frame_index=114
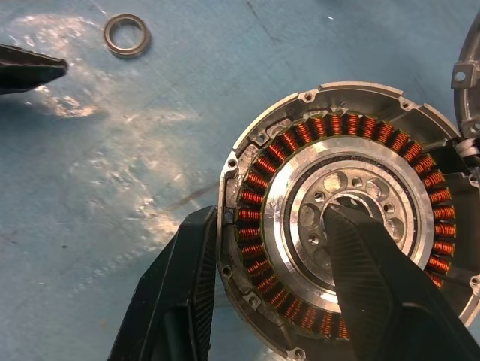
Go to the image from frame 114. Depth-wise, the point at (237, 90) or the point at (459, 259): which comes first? point at (459, 259)
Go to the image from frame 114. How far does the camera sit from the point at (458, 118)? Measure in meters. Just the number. 0.101
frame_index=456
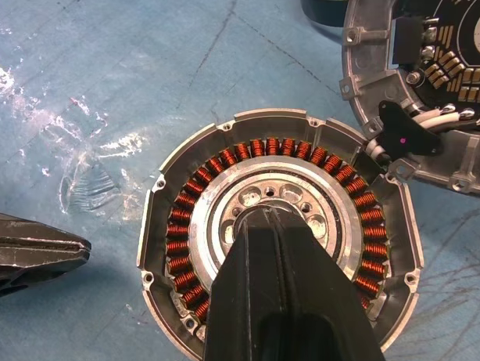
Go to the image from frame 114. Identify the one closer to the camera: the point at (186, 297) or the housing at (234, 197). point at (186, 297)
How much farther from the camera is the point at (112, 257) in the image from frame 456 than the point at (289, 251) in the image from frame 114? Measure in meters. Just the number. 0.036
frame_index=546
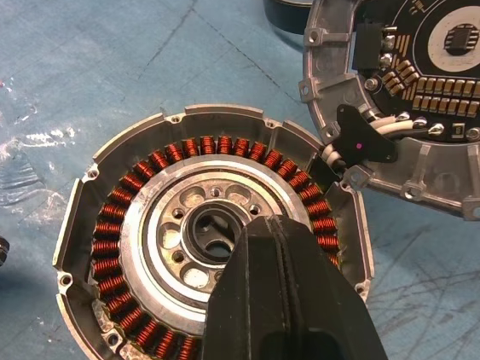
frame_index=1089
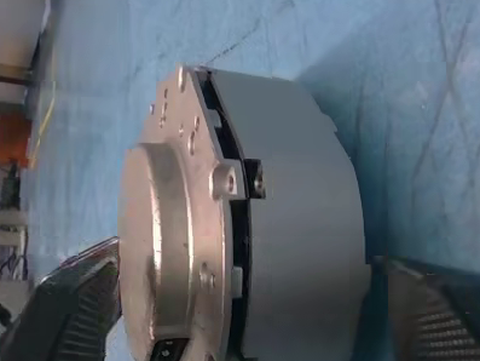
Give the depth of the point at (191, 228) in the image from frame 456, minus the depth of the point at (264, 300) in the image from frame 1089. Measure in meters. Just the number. 0.027
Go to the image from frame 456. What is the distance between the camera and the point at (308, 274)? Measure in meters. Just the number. 0.064
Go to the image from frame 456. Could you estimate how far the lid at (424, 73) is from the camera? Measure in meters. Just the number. 0.099
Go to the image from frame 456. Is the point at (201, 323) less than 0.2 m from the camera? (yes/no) Yes.
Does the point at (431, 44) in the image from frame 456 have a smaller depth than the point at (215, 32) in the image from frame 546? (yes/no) Yes.
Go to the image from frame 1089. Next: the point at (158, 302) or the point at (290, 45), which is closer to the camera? point at (158, 302)
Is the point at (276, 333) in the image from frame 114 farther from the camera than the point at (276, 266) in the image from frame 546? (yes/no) Yes.
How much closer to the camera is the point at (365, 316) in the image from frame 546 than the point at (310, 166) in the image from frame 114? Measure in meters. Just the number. 0.045
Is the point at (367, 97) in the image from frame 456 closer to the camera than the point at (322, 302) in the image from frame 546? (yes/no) No.
